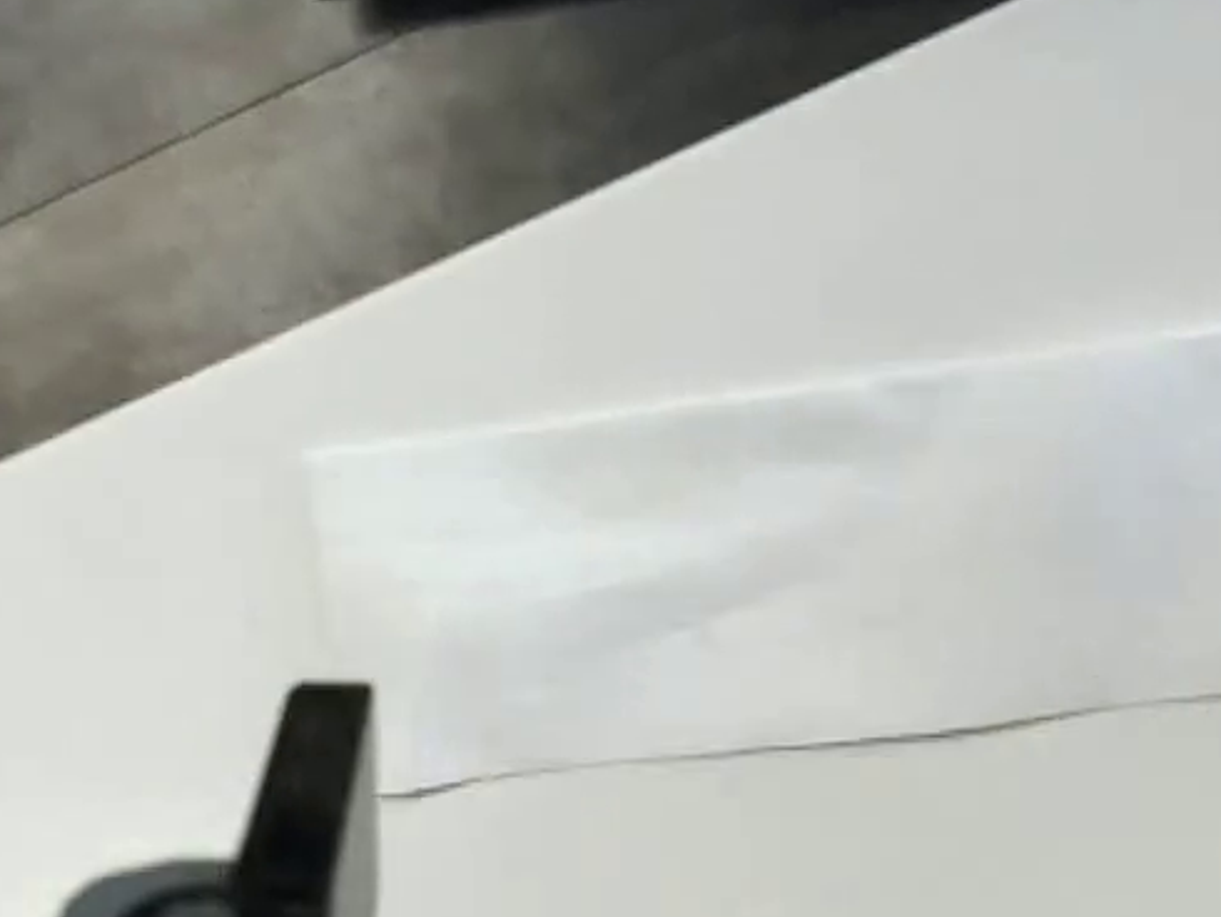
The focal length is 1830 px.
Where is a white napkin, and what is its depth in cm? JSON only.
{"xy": [950, 546], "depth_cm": 41.0}
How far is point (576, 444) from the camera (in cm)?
41.9
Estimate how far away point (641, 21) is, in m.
1.289
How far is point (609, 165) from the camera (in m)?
1.302
